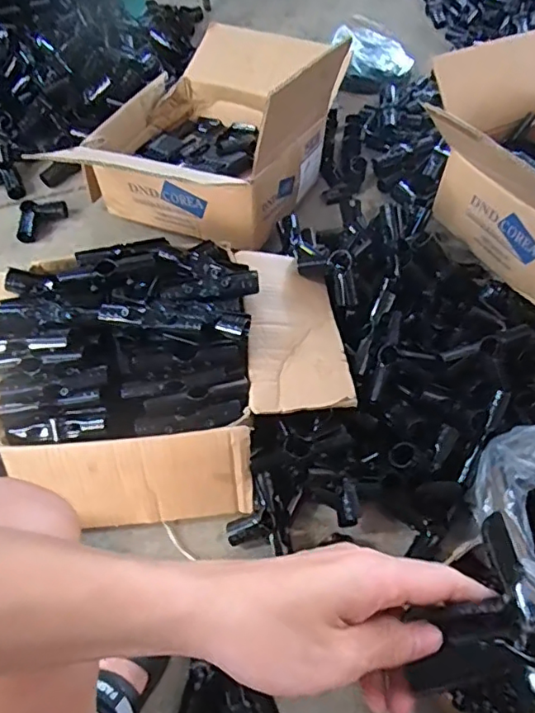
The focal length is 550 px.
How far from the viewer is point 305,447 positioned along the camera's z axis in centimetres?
69.4

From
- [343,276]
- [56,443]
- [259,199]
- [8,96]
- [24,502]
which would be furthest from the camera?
[8,96]

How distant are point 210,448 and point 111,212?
528mm

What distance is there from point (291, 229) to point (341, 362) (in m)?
0.29

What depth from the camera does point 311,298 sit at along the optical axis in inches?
31.23

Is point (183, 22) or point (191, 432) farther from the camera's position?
point (183, 22)

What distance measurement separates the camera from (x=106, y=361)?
0.68 m

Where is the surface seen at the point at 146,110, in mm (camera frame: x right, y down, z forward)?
(-225, -457, 1016)

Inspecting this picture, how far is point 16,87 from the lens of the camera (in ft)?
3.71

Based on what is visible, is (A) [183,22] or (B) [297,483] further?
(A) [183,22]

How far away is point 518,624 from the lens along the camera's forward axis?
0.28 meters

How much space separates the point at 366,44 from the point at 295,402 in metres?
0.95

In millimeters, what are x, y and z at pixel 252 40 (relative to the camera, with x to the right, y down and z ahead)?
(-31, -637, 1099)

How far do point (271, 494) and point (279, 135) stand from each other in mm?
524

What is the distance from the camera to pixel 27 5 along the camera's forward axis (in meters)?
1.32

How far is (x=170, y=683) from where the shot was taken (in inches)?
25.87

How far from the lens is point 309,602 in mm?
248

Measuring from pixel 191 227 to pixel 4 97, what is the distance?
0.55 meters

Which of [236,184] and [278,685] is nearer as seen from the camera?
[278,685]

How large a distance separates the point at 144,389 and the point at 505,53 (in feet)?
2.70

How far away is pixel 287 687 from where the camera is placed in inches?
9.54

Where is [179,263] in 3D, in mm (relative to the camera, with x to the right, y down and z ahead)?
(-126, -133, 783)

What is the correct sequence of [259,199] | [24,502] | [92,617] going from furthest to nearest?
[259,199], [24,502], [92,617]
